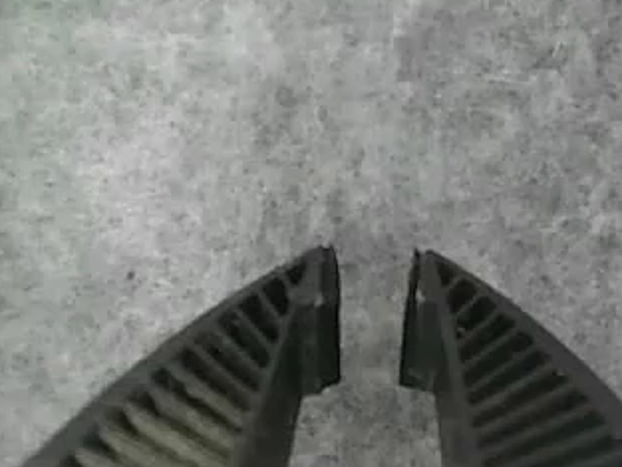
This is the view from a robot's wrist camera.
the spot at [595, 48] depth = 158 millimetres
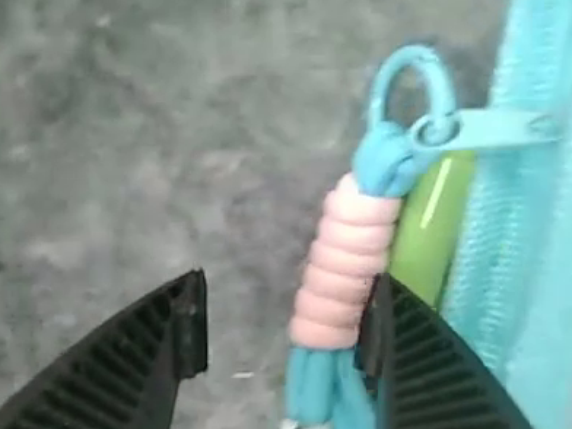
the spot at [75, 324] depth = 149 millimetres
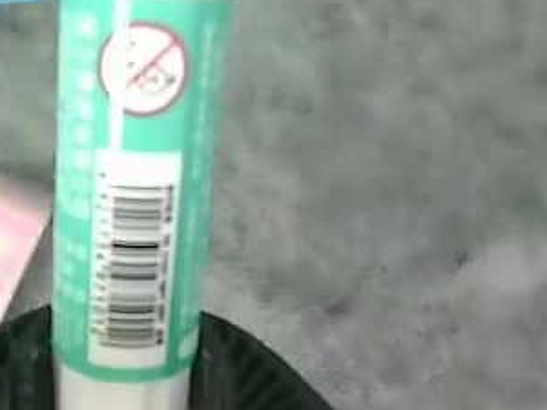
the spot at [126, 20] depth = 98 millimetres
